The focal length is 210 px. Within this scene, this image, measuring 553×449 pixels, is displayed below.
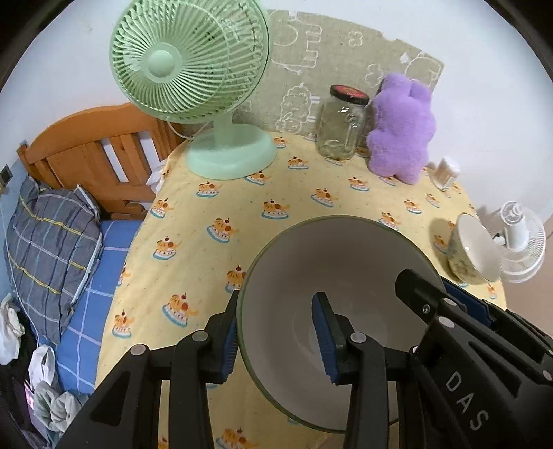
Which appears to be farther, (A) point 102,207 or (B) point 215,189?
(A) point 102,207

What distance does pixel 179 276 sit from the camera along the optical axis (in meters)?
0.237

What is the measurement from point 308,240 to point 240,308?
0.187ft

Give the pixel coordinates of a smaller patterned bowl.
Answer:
[473, 248]

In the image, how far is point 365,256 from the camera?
131 millimetres

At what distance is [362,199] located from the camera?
0.333 m

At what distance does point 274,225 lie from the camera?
290 mm

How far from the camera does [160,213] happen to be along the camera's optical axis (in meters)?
0.282

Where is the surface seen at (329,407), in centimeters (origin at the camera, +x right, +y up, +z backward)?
(2.6, -8.4, -8.1)

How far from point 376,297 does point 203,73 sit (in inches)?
10.03

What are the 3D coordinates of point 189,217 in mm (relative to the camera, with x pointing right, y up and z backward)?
(-128, 34, -285)

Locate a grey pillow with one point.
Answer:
(52, 238)

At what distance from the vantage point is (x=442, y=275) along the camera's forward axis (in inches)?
10.49

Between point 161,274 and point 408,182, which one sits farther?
point 408,182

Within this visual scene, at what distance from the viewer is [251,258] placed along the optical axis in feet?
0.851

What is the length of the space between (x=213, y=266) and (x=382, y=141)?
35.6cm

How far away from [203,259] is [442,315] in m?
0.248

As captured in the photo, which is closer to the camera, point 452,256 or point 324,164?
point 452,256

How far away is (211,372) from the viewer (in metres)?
0.059
